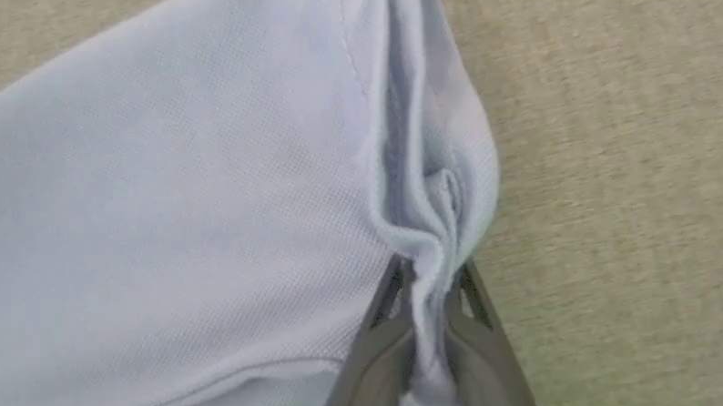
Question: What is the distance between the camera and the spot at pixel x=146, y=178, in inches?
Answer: 5

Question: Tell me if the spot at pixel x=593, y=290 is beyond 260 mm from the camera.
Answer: no

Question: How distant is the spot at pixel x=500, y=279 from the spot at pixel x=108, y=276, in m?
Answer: 0.10

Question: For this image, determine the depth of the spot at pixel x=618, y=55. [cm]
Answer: 12

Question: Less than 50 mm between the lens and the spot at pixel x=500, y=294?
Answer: no

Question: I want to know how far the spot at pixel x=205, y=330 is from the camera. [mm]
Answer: 115

